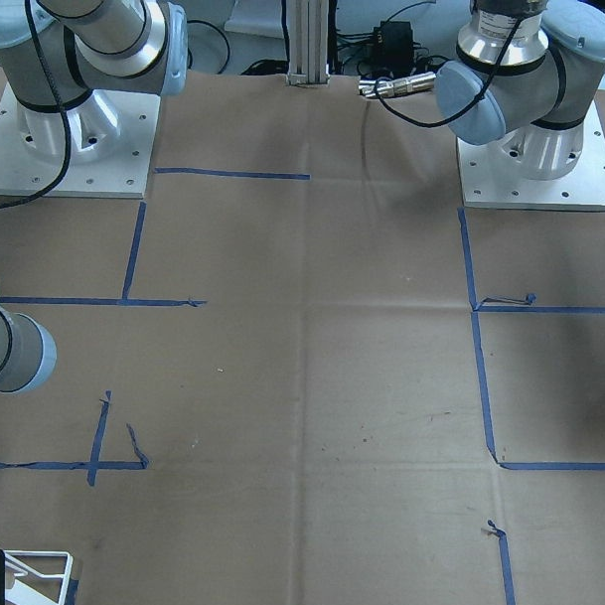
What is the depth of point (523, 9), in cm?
81.5
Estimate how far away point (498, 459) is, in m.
0.869
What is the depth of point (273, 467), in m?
0.851
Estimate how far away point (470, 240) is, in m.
1.043
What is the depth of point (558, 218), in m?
1.083
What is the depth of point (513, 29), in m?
0.835
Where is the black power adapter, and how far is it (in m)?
(392, 39), 2.271 m
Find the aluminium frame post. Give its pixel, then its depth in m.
(307, 20), 1.090 m
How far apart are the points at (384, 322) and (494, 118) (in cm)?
30.2
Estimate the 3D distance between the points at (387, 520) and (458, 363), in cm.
24.1
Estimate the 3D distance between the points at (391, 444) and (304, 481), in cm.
12.0
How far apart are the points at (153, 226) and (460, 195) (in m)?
0.474
